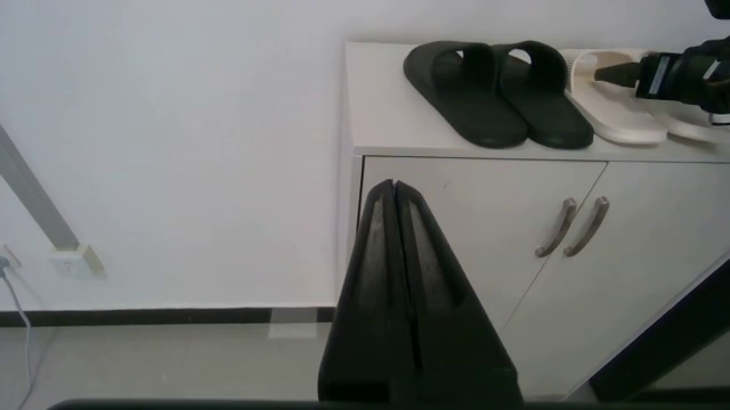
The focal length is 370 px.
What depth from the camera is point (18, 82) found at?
49.2cm

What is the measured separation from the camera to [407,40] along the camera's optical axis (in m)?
0.50

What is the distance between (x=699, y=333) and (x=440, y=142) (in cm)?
61.5

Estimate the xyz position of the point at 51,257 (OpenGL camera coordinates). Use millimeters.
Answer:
(-569, -91, -675)

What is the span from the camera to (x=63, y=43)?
0.47m

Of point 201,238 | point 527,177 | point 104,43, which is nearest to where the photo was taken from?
point 527,177

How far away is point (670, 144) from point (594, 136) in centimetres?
7.3

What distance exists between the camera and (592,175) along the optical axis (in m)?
0.34

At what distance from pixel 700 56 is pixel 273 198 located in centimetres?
56.5

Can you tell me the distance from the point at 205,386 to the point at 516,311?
667 millimetres

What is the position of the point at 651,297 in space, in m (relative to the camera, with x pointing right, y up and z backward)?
(0.389, -0.121, -0.493)

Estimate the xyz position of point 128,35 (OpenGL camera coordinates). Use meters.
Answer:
(-0.295, 0.218, -0.465)

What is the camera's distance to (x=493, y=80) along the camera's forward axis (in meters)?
0.36

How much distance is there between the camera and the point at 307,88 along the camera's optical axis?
0.52m

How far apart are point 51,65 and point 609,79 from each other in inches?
26.16

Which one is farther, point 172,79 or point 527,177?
point 172,79

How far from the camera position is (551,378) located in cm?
66.2

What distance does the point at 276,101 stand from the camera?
1.754 feet

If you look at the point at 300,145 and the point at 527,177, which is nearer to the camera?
the point at 527,177

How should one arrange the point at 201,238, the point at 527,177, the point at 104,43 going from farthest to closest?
the point at 201,238 → the point at 104,43 → the point at 527,177

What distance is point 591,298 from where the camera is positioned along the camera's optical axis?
1.591 feet

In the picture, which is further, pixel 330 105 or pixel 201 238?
pixel 201 238

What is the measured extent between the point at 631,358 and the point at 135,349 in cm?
103.7
